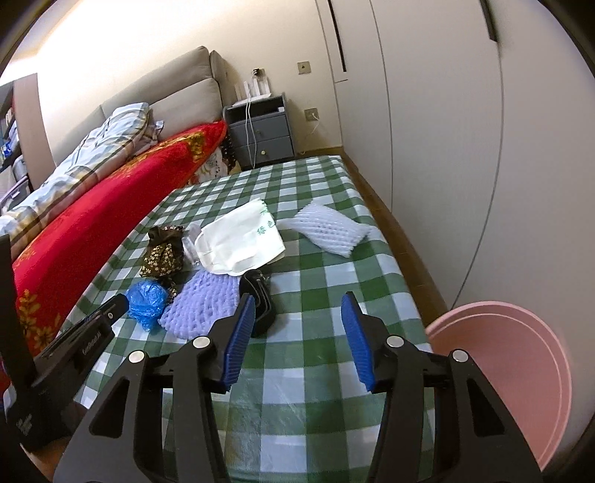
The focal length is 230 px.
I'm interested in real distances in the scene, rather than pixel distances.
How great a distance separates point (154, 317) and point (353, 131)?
1.190m

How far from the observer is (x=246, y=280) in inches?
8.73

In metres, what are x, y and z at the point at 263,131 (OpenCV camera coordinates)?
(-0.180, -0.599, 1.103)

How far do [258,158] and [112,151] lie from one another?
77.5cm

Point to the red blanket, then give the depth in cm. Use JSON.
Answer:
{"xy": [112, 208], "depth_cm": 37.4}

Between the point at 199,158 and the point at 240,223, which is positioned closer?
the point at 240,223

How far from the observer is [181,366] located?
61 millimetres

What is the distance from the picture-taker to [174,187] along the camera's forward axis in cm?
60.8

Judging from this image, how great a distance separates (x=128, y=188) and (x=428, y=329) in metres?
0.638

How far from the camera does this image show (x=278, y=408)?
0.139m

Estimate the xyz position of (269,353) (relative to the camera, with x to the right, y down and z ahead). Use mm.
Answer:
(-25, 94, 180)

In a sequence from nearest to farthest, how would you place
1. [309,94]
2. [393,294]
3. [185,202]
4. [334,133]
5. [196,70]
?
[393,294] → [185,202] → [196,70] → [309,94] → [334,133]

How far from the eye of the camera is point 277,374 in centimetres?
16.3

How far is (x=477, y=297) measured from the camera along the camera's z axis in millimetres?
314

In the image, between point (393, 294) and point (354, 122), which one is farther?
point (354, 122)

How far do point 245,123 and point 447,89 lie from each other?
1033 mm

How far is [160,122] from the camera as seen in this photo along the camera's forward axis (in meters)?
1.011

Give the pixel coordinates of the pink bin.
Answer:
[521, 372]

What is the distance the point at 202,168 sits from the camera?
0.816 m

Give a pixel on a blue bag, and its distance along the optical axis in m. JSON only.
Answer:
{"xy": [147, 299], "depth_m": 0.220}
